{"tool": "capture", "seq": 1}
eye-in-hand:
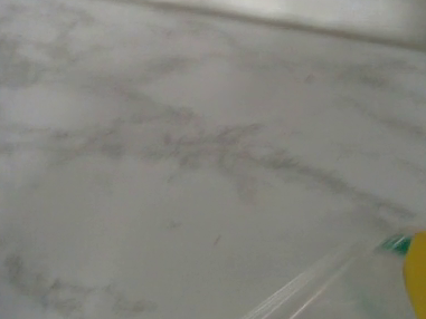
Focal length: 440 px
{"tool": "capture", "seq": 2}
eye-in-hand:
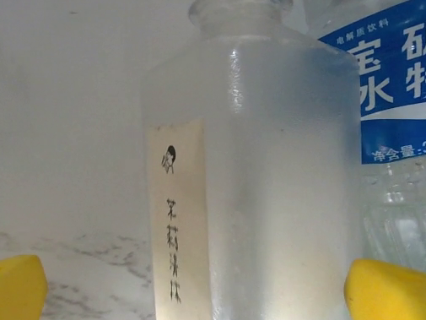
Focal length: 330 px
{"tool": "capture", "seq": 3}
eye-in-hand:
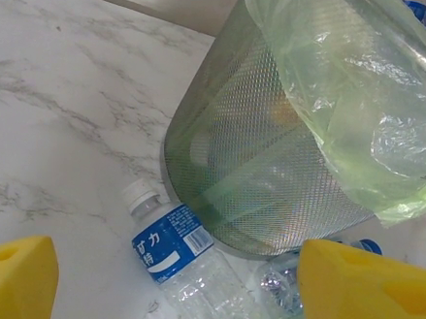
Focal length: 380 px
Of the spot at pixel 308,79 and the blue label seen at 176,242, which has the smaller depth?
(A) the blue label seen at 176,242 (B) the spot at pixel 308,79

(B) the spot at pixel 308,79

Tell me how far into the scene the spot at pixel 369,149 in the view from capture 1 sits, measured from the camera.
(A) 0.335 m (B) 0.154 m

(A) 0.335 m

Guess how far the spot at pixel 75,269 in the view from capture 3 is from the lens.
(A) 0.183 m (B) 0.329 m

(B) 0.329 m

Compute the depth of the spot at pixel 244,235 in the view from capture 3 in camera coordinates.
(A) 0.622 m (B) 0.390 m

(B) 0.390 m

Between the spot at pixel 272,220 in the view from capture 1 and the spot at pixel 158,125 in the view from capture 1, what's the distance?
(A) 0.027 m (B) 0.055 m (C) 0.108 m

(C) 0.108 m

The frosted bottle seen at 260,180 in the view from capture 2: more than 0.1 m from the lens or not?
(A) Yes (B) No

(B) No

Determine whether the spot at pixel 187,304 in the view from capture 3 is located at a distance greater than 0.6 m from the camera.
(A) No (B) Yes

(A) No

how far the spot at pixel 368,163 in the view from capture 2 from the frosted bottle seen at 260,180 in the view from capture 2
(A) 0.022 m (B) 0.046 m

(B) 0.046 m

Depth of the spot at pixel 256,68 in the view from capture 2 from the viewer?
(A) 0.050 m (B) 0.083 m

(B) 0.083 m

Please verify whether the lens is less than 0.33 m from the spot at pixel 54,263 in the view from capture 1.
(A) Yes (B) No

(A) Yes

